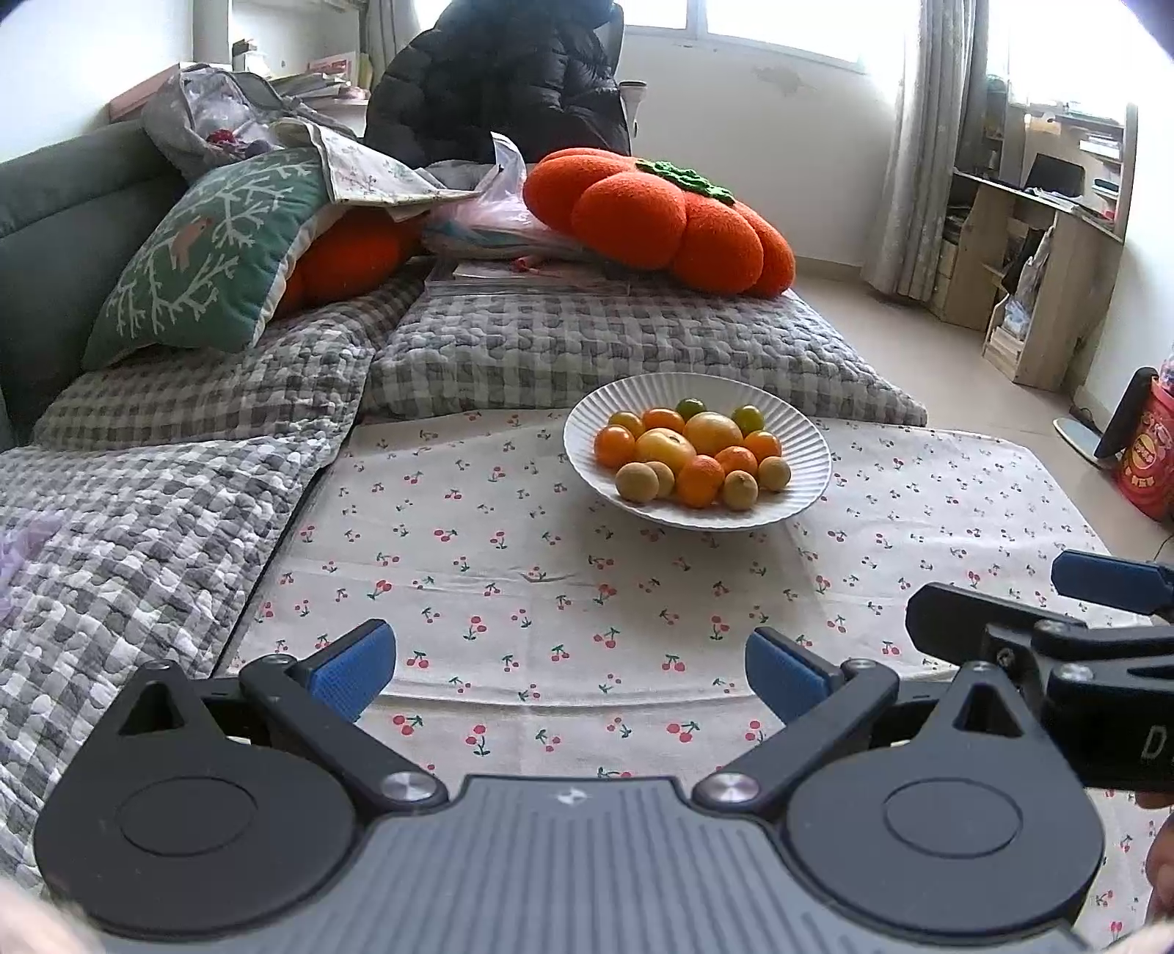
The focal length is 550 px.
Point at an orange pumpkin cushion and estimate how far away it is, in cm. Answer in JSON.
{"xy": [660, 219], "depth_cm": 52.9}
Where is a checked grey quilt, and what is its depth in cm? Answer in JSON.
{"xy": [183, 456], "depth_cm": 37.5}
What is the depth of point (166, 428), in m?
0.461
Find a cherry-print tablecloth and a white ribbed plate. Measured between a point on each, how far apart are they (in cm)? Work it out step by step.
Cherry-print tablecloth: pixel (513, 573), depth ≈ 36.6 cm
White ribbed plate: pixel (803, 444), depth ≈ 41.9 cm
Difference across the image ≈ 24.9 cm
Depth difference = 41.9 − 36.6 = 5.3 cm
Distance = √(difference across the image² + depth difference²) = √(24.9² + 5.3²) = 25.5 cm
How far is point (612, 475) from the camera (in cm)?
40.2
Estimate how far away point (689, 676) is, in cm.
30.2
